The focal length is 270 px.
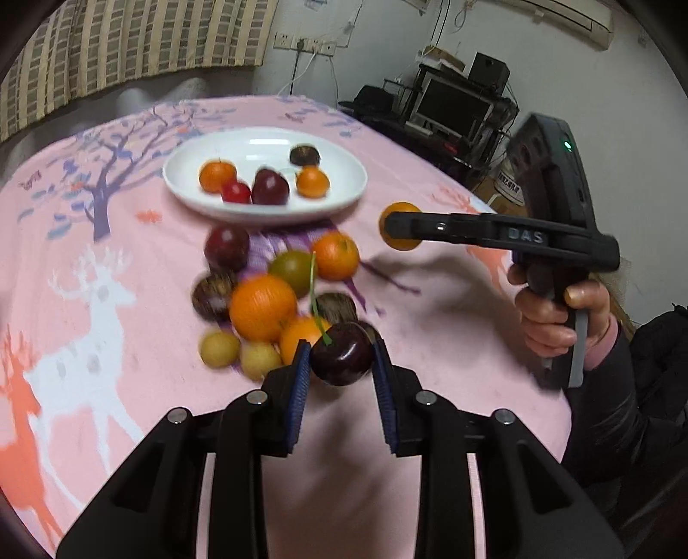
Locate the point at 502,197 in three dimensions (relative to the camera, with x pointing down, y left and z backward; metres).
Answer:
(-0.442, -0.834, -1.125)

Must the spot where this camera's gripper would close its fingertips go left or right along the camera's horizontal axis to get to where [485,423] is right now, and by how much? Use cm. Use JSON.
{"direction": "right", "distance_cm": 4.7}

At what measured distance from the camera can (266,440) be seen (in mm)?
63

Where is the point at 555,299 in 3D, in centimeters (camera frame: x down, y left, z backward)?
(1.2, -16.2, -15.1)

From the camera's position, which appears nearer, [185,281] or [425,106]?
[185,281]

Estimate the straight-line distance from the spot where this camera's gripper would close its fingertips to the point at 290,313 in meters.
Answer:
0.05

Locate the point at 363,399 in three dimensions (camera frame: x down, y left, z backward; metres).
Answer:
(0.076, -0.016, -0.161)

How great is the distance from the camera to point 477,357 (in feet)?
0.67

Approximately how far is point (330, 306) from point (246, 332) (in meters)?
0.06

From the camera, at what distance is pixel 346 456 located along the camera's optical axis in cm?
13.4

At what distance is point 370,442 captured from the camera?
0.14 metres

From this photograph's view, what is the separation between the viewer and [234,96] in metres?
0.89

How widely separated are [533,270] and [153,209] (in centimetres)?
36.2

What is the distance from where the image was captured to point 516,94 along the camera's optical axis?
93.9 centimetres

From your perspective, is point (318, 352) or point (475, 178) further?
point (475, 178)

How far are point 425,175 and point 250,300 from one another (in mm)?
403

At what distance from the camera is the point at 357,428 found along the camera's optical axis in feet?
0.48

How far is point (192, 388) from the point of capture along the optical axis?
0.14 meters

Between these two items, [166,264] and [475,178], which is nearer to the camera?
[166,264]

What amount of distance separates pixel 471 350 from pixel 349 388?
0.387 feet

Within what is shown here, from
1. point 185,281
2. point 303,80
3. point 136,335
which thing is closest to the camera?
point 136,335

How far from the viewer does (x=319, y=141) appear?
1.228 feet

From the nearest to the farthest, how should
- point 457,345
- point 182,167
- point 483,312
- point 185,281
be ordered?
point 185,281
point 457,345
point 483,312
point 182,167

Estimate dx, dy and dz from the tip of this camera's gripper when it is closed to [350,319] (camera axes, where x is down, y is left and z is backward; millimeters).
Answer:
(-10, -8, -53)

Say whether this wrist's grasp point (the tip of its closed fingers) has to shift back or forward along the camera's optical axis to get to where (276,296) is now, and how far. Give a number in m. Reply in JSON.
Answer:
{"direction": "forward", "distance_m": 0.026}

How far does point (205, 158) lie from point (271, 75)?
3.266ft

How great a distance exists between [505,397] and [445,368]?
0.217 ft
